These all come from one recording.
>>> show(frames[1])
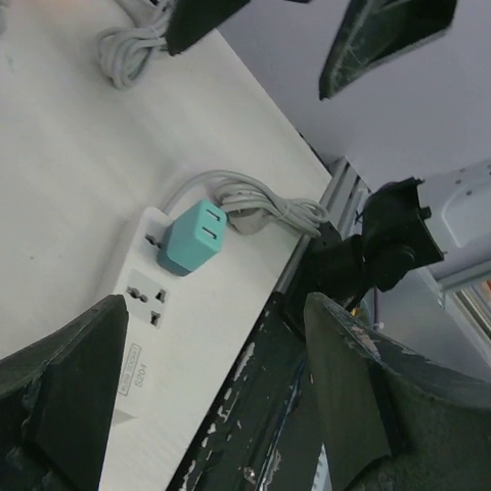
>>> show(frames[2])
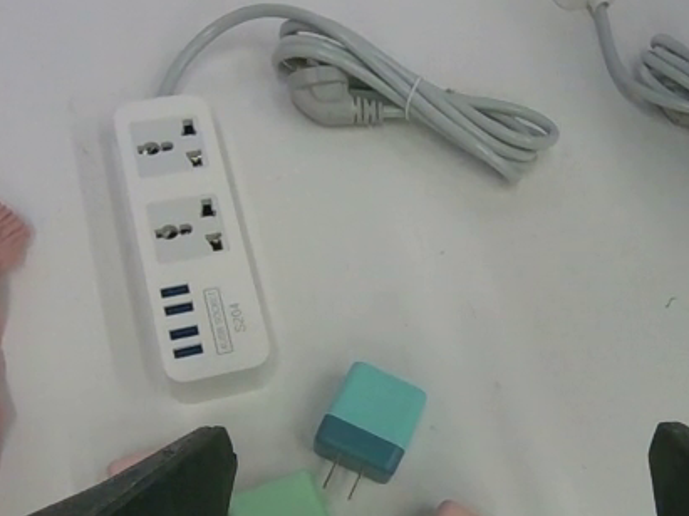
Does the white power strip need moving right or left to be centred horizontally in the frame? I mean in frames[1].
right
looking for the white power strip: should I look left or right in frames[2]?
left
